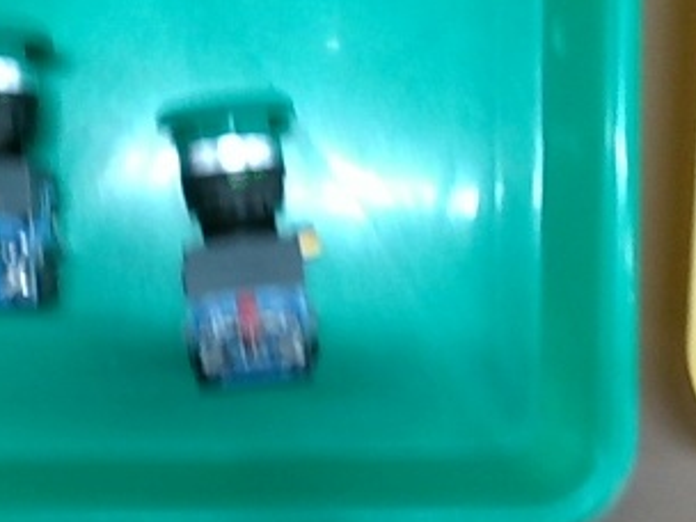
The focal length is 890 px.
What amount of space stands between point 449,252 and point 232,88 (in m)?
0.082

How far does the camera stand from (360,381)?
26.9 centimetres

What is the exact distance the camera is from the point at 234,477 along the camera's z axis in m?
0.257

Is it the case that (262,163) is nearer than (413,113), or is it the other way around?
(262,163)

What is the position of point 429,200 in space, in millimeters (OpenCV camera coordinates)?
(24, -18, 272)

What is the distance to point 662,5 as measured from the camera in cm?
27.7

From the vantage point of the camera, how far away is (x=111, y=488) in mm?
250

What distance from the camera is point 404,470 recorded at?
0.863 feet

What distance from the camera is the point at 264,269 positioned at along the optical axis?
0.785ft

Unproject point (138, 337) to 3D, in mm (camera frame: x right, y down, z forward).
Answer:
(-63, 23, 263)

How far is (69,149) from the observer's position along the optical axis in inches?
10.33

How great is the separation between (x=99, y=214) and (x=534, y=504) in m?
0.153

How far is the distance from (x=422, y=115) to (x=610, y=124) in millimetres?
53

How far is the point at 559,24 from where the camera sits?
26.9 centimetres

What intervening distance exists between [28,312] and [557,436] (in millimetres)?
162

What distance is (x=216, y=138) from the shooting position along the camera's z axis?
240 millimetres

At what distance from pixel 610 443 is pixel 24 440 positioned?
0.172 metres

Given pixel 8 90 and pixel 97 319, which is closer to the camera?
pixel 8 90

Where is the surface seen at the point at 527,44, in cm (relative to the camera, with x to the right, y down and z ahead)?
(5.3, -6.4, 27.4)

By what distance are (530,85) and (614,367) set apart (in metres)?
0.087

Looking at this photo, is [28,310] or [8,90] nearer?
[8,90]
